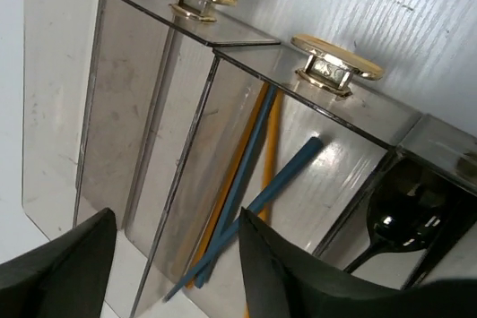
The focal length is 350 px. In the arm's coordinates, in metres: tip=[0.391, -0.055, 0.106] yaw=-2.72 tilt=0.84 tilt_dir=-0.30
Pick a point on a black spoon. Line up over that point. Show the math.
Black spoon: pixel (408, 201)
Where the gripper would land: (279, 165)
Error right in the image ≈ 0.072 m
Error up in the image ≈ -0.001 m
Image right, in the arm's axes = (cos(yaw), sin(yaw)) = (cos(-2.72), sin(-2.72)) = (-0.912, -0.409)
Image up, in the arm's axes = (-sin(yaw), cos(yaw)) = (0.409, -0.912)
Move = error right * image right + error up * image up = 0.072 * (-0.912, -0.409) + (-0.001) * (0.409, -0.912) = (-0.066, -0.029) m
Target = tip + move = (0.391, -0.055) + (-0.066, -0.029) = (0.325, -0.084) m
Distance to move = sqrt((-0.066)^2 + (-0.029)^2) = 0.072 m
Lined up to begin with (within 0.02 m)? 0.072 >= 0.02, so no
